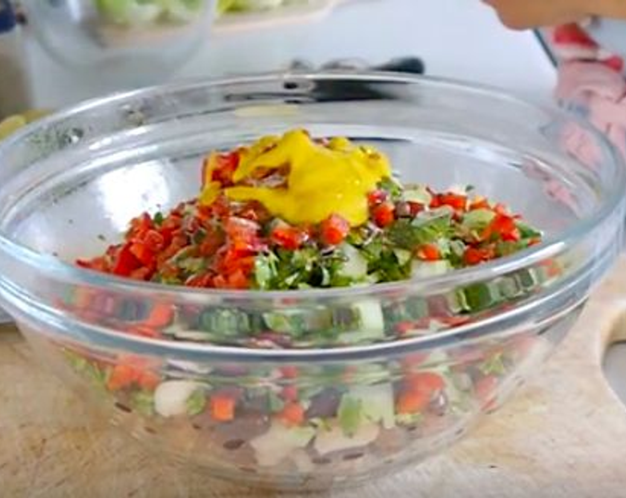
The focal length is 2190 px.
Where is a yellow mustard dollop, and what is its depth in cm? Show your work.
Location: (312, 177)
Opposite edges: (213, 186), (390, 176)
Size in the image = sqrt((390 - 213)**2 + (186 - 176)**2) = 177 px
True size ~ 7.3 cm
Depth = focal length * true size / size in the image = 2190 * 7.3 / 177 = 90.3 cm
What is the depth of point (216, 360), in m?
0.82
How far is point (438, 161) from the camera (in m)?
1.06
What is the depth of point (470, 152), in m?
1.05
